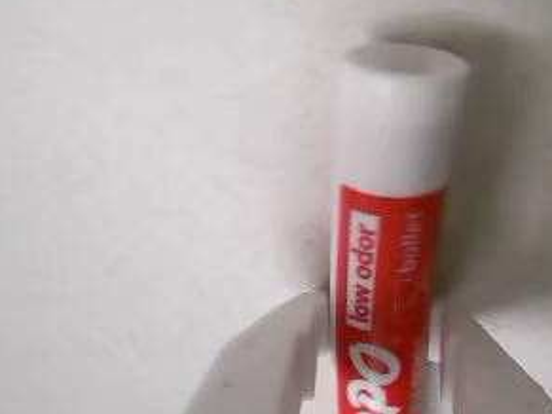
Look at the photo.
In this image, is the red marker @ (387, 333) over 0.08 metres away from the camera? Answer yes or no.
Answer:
yes
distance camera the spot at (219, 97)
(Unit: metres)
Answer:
0.116
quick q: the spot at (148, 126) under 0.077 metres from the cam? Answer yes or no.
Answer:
no
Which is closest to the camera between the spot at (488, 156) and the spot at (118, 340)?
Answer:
spot at (488, 156)
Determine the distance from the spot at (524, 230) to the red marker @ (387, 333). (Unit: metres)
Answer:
0.032
